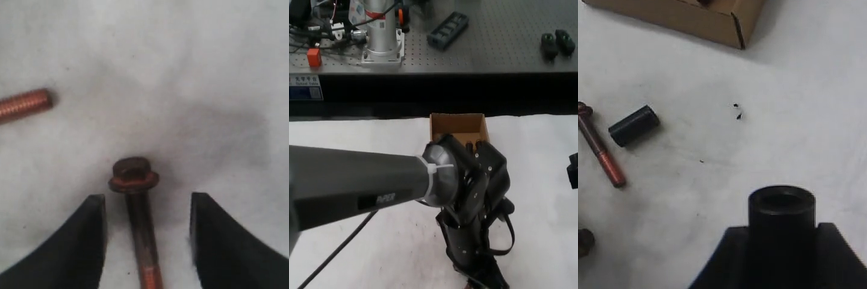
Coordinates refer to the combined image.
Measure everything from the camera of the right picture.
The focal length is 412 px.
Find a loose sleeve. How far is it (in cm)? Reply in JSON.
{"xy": [635, 125], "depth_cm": 31.2}
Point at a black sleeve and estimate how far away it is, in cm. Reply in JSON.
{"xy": [782, 282], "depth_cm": 10.2}
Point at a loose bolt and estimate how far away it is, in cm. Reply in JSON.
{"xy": [594, 144], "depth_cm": 31.1}
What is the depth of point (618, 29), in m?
0.349
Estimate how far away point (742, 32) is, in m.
0.317
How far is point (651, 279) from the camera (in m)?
0.290
